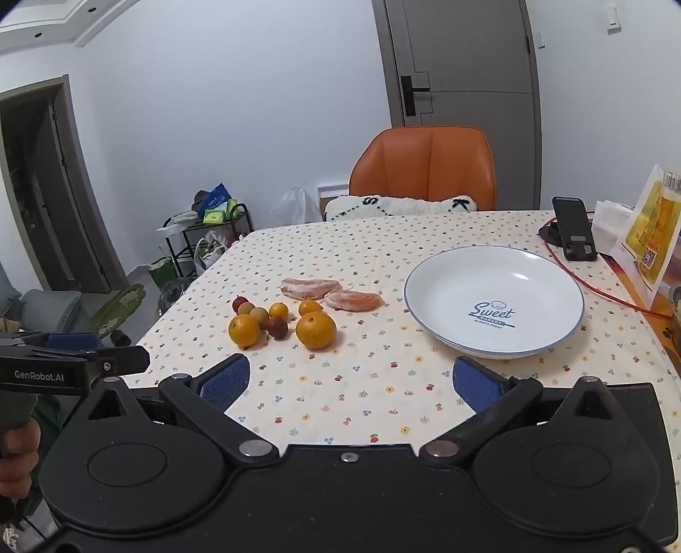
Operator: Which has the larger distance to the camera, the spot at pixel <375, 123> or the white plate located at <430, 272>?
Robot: spot at pixel <375, 123>
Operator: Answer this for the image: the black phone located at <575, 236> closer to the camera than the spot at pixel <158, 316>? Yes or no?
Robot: yes
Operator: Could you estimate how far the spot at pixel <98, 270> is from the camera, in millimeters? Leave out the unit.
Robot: 2217
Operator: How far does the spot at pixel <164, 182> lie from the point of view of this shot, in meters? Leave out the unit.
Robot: 2.007
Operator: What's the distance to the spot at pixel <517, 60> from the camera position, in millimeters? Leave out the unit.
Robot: 1267
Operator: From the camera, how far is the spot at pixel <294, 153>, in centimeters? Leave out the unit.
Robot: 179.7
